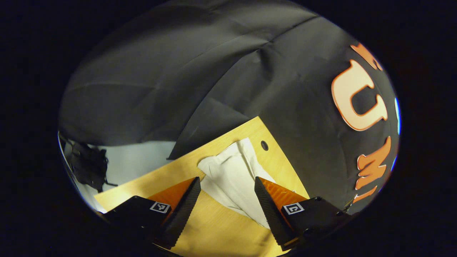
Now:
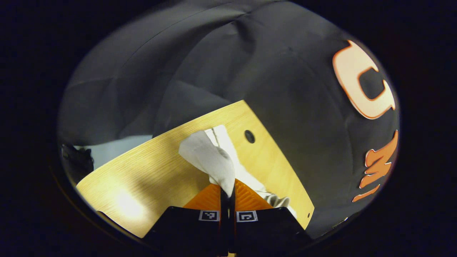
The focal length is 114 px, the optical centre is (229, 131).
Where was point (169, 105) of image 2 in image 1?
[197, 116]
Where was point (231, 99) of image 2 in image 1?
[249, 115]
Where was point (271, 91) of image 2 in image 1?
[281, 110]
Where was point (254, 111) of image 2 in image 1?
[267, 125]
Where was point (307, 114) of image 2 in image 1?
[308, 128]
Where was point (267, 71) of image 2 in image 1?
[279, 95]
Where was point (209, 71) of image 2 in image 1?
[235, 92]
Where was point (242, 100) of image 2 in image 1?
[257, 117]
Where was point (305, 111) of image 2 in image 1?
[306, 126]
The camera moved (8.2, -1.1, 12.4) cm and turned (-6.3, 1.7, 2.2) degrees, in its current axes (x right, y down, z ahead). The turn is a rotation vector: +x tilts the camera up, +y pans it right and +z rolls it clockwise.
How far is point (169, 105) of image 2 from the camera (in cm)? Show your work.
Same point in image 1: (197, 116)
Lens distortion: too large to triangulate
Depth ≈ 47.9 cm
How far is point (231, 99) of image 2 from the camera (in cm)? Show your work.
Same point in image 1: (249, 115)
Lens distortion: too large to triangulate
Depth ≈ 49.7 cm
